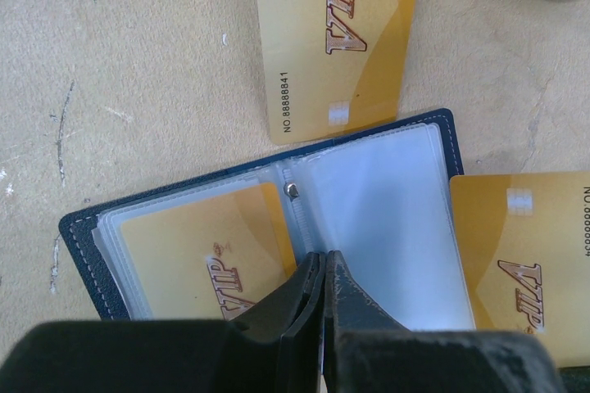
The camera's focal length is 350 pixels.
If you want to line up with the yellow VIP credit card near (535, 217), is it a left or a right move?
right

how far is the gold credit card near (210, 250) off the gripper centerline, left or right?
left: 4.2 centimetres

